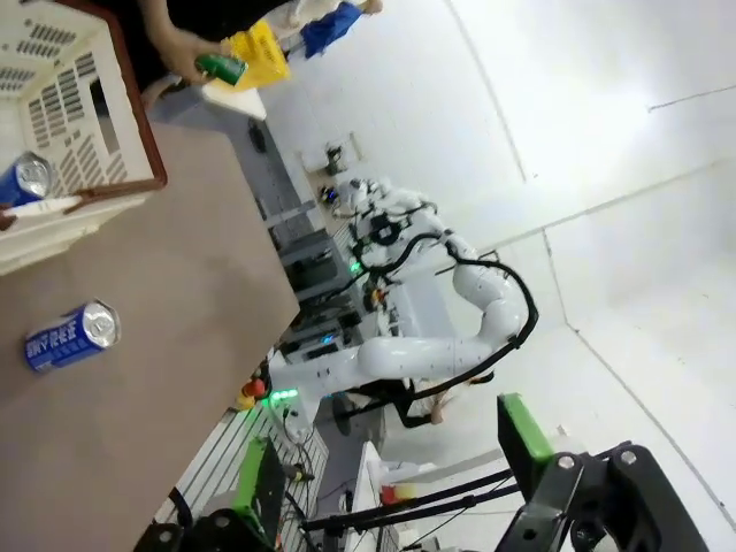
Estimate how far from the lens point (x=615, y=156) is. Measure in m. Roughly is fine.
4.0m
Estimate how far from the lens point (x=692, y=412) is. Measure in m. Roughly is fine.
2.7m
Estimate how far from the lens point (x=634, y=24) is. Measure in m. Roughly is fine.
3.2m
